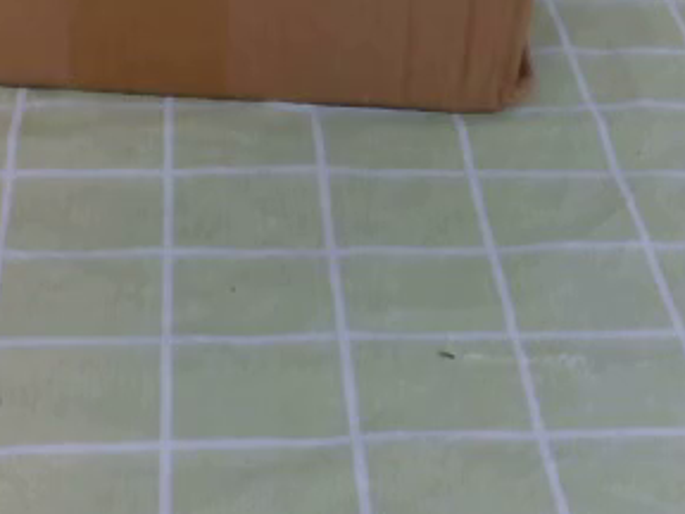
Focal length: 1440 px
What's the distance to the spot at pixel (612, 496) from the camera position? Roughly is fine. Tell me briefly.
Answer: Looks like 355 mm.
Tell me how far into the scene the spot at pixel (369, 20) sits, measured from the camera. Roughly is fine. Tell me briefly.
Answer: That's 469 mm.
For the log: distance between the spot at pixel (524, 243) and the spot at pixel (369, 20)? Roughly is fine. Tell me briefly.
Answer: I'd say 91 mm.
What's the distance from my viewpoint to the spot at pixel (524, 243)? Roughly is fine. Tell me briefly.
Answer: Close to 438 mm.
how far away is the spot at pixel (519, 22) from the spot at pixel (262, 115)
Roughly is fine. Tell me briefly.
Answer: Straight line: 90 mm.
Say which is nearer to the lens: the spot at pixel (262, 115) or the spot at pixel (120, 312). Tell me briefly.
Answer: The spot at pixel (120, 312) sits closer.
